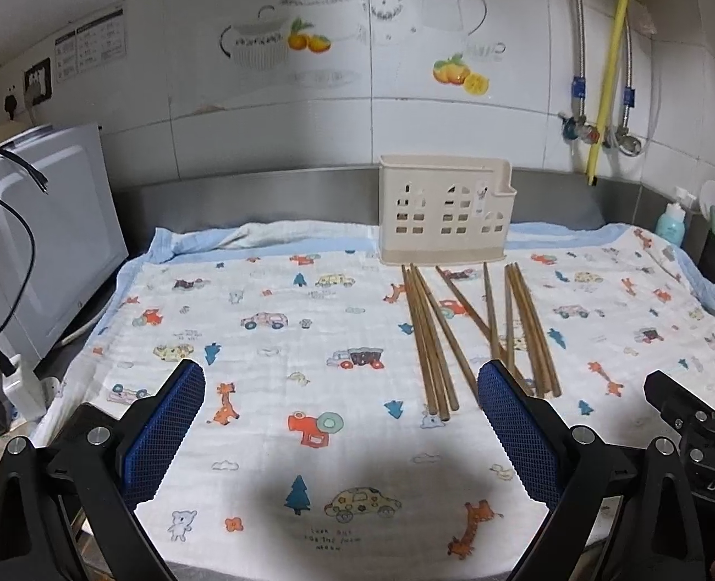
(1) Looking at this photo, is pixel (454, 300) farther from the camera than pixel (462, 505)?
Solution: yep
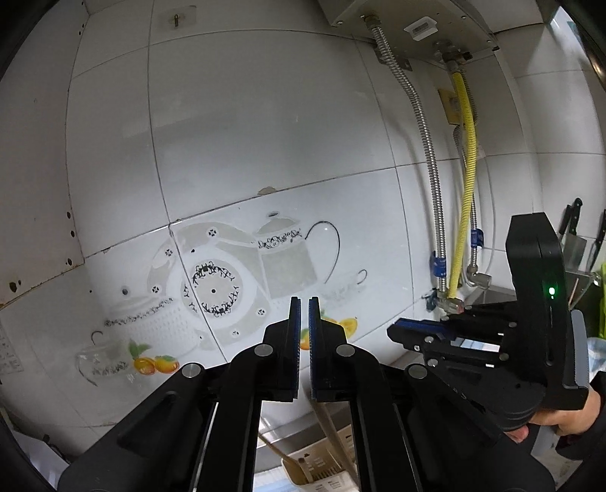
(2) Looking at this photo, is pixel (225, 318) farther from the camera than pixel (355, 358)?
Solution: yep
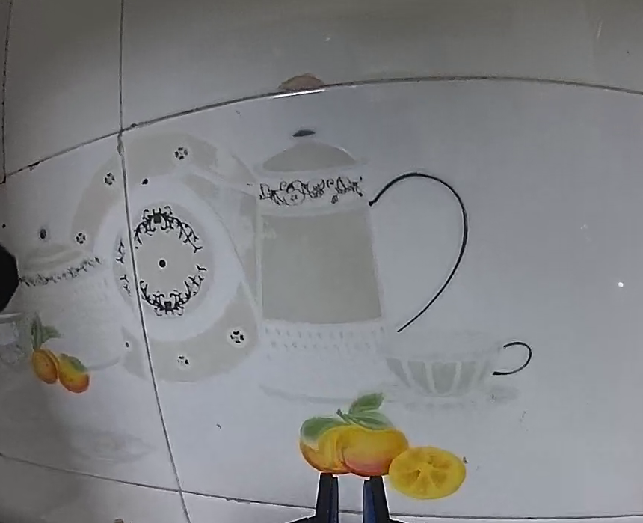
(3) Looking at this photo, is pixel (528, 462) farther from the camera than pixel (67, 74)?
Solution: nope
